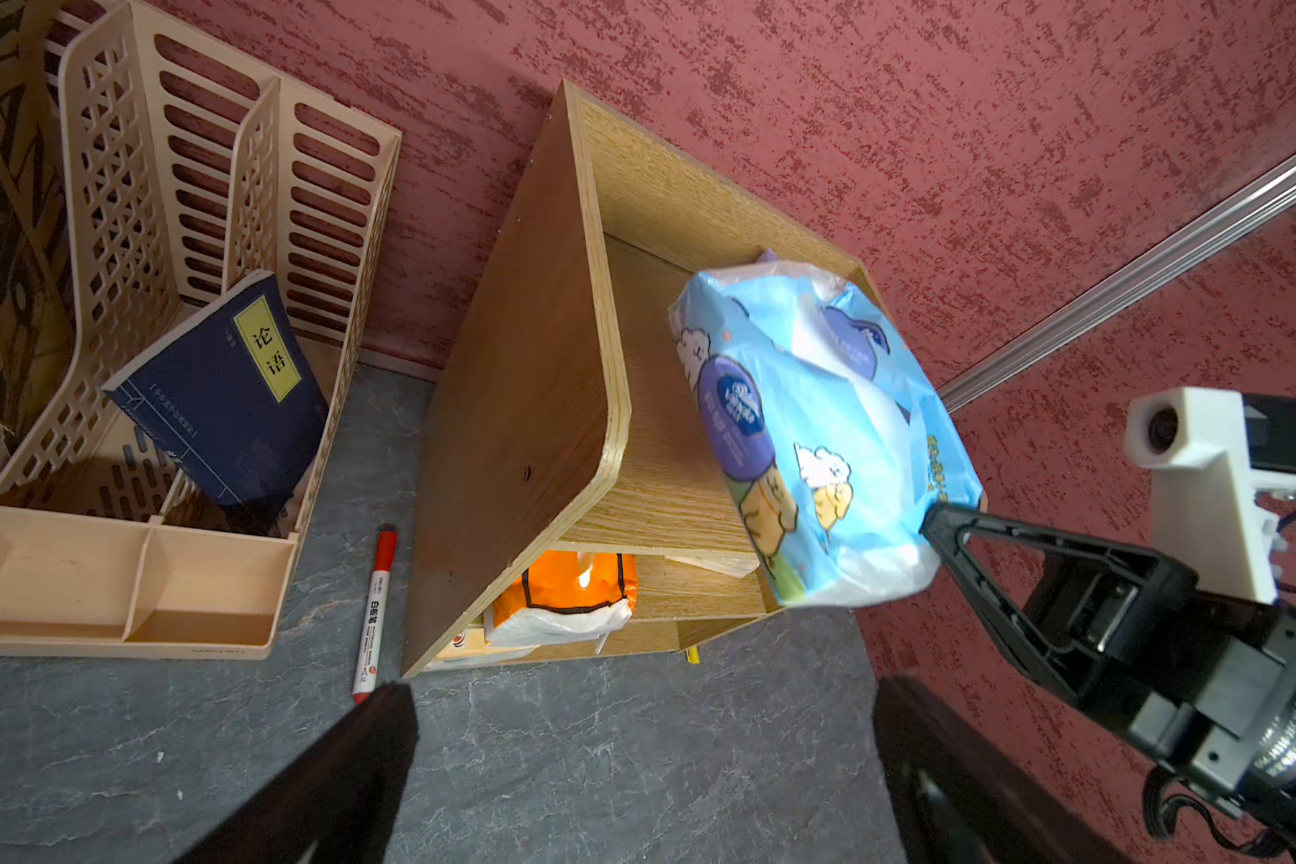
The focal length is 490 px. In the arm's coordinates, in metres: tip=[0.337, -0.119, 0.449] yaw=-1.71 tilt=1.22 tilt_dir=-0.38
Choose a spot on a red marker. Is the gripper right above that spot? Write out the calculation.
Red marker: pixel (371, 610)
Spot straight below the gripper: (346, 813)
Gap right in the image ≈ -0.030 m (measured parallel to the ground, though from here the point appears right of the landing spot)
Gap up in the image ≈ 0.140 m
Image right, in the arm's axes = (cos(yaw), sin(yaw)) = (cos(-1.71), sin(-1.71)) = (-0.139, -0.990)
Image up, in the arm's axes = (-sin(yaw), cos(yaw)) = (0.990, -0.139)
Move = gap right × image right + gap up × image up = -0.030 × (-0.139, -0.990) + 0.140 × (0.990, -0.139) = (0.143, 0.010) m
New position = tip + move = (0.337, -0.119) + (0.143, 0.010) = (0.480, -0.109) m
Length of the move = √(0.143² + 0.010²) = 0.143 m
Lined up (within 0.02 m)? 0.143 ≥ 0.02, so no
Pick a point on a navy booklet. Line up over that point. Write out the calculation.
Navy booklet: pixel (222, 394)
Spot straight below the gripper: (346, 813)
Gap right in the image ≈ -0.183 m
Gap up in the image ≈ 0.234 m
Image right, in the arm's axes = (cos(yaw), sin(yaw)) = (cos(-1.71), sin(-1.71)) = (-0.139, -0.990)
Image up, in the arm's axes = (-sin(yaw), cos(yaw)) = (0.990, -0.139)
Move = gap right × image right + gap up × image up = -0.183 × (-0.139, -0.990) + 0.234 × (0.990, -0.139) = (0.257, 0.149) m
New position = tip + move = (0.337, -0.119) + (0.257, 0.149) = (0.594, 0.030) m
Length of the move = √(0.257² + 0.149²) = 0.297 m
Lined up before the move (within 0.02 m)? 0.297 ≥ 0.02, so no
